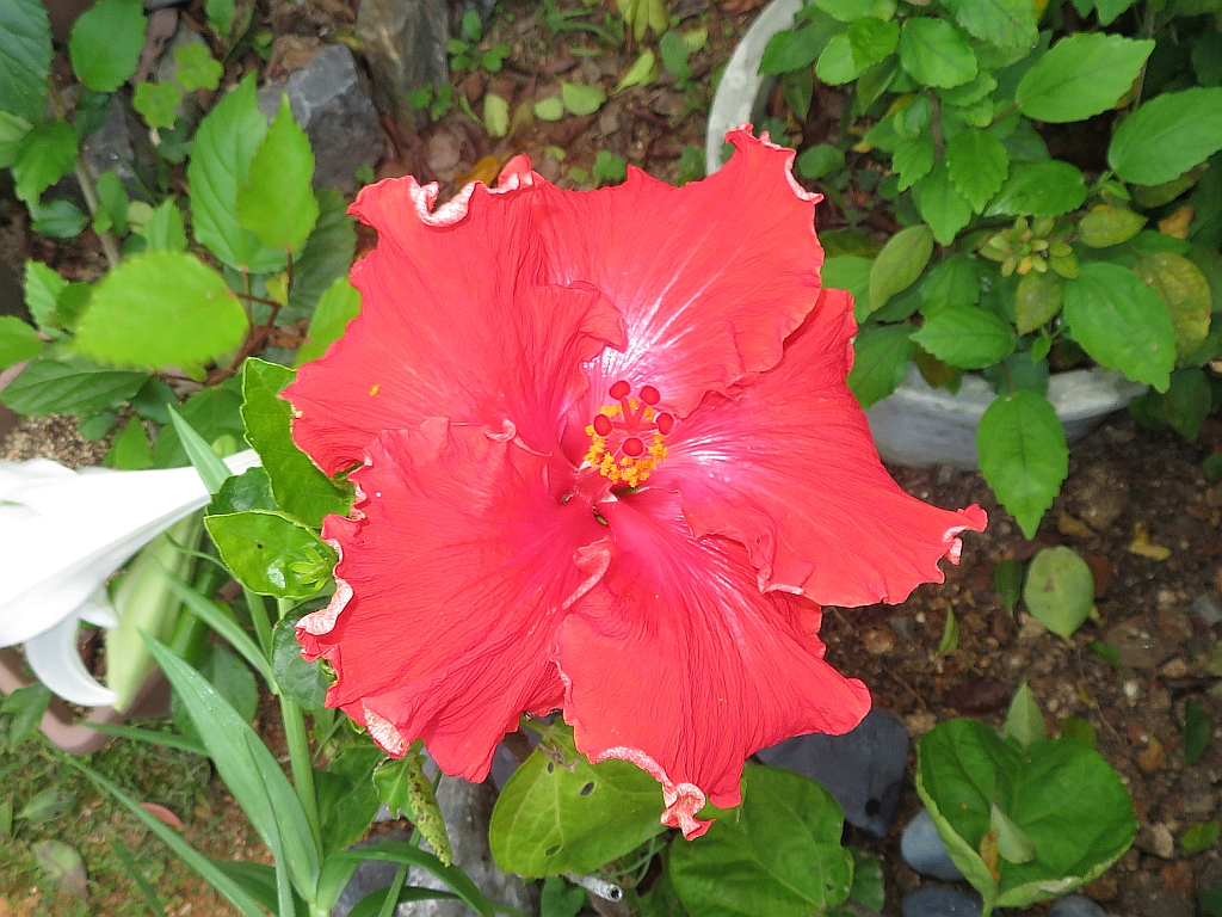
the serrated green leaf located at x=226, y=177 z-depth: 41.6 centimeters
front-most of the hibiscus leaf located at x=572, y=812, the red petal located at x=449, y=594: The red petal
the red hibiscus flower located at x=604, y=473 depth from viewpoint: 26.4 centimeters
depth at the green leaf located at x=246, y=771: 29.6 centimeters
